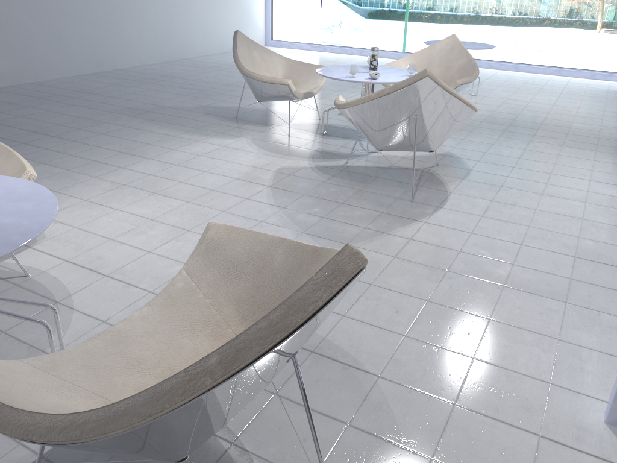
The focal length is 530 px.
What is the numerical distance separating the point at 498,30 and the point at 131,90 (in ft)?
22.3

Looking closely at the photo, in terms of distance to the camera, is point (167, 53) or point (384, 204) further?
point (167, 53)

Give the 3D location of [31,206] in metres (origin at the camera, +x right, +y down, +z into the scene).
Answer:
(-0.83, -0.07, 1.60)

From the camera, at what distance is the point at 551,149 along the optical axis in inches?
169

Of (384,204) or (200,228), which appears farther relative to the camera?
(384,204)

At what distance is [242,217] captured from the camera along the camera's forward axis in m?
2.88

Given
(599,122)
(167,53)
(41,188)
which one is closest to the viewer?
(41,188)

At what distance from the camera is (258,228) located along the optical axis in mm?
2769

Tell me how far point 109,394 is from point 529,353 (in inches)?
55.6

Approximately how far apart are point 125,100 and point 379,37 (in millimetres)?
6660

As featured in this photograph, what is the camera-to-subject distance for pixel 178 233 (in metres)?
2.69

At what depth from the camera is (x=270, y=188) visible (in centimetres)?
329

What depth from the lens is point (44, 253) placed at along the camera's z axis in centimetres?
245

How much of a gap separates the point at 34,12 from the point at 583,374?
254 inches

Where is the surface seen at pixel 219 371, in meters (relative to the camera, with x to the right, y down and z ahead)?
(-0.15, 0.23, 0.87)

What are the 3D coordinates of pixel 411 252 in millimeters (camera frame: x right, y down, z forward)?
(496, 100, 2580)

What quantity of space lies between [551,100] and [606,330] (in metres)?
4.83

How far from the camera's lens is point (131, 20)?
7.15m

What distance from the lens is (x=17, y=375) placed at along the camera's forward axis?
1147 millimetres

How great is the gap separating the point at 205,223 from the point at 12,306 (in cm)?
100

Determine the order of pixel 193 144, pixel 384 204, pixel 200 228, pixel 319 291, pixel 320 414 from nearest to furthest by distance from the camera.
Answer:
pixel 319 291, pixel 320 414, pixel 200 228, pixel 384 204, pixel 193 144

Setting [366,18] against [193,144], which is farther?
[366,18]

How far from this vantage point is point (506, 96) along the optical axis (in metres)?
6.27
